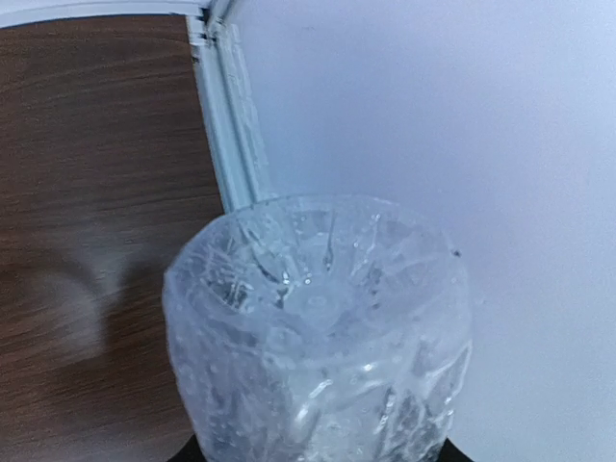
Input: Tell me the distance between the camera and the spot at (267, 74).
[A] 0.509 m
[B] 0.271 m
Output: B
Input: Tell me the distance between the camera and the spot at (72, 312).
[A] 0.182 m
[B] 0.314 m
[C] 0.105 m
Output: A
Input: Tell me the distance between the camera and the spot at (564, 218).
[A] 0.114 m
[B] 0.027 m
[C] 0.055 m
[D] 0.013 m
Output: A
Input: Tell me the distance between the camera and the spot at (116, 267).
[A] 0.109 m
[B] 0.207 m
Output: B
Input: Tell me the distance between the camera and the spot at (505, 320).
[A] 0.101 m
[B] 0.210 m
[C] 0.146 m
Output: C
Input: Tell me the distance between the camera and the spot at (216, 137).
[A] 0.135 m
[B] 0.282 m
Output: B
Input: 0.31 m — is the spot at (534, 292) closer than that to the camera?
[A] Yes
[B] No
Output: A
